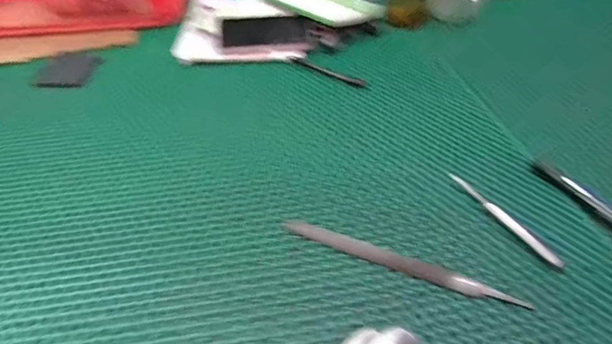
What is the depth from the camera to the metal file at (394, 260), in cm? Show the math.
Opposite edges: (284, 223), (532, 308)
Actual size parallel to the image plane ≈ 26.9 cm
Size in pixels = √((532 − 284)² + (308 − 223)²) = 262 px
Focal length ≈ 410 px
Depth = focal length × actual size ÷ size in pixels = 410 × 26.9 ÷ 262 = 42.1 cm
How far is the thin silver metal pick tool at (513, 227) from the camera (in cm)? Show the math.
Opposite edges: (452, 173), (564, 268)
Actual size parallel to the image plane ≈ 16.1 cm
Size in pixels = √((564 − 452)² + (268 − 173)²) = 147 px
Depth = focal length × actual size ÷ size in pixels = 410 × 16.1 ÷ 147 = 44.9 cm
